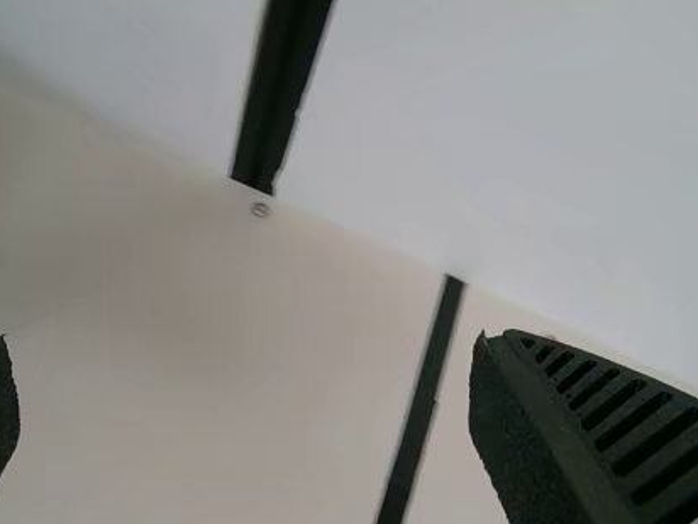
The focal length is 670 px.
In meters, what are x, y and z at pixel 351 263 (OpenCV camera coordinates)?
(0.001, 0.002, 0.533)

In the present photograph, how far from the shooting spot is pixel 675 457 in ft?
0.260

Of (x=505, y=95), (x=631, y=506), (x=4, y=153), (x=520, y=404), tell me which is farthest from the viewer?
(x=4, y=153)

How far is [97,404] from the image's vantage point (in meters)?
0.408

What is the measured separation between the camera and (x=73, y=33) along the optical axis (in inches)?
19.01

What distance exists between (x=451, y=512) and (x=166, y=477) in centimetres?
18.9

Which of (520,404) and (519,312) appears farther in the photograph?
(519,312)

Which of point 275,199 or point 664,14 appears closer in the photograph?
point 664,14

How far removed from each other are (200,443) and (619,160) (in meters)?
0.319

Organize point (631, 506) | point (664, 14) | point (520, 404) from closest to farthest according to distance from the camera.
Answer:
1. point (631, 506)
2. point (520, 404)
3. point (664, 14)

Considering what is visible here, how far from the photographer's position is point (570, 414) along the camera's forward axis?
91 millimetres

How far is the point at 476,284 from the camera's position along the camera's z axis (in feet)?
1.825

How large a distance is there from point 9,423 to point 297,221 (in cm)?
43.7

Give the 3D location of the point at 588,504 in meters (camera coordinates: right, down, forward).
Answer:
(0.026, 0.027, 0.074)

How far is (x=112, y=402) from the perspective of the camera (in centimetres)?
41.2

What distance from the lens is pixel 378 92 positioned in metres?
0.449

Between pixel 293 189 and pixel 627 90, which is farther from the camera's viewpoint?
pixel 293 189

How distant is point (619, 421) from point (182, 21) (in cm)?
43.1

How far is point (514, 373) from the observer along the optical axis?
0.333 feet

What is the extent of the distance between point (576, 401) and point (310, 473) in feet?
1.166

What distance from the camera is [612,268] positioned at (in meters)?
0.504

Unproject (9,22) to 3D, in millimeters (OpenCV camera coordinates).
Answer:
(-257, -181, 493)

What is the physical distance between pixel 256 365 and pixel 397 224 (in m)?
0.162
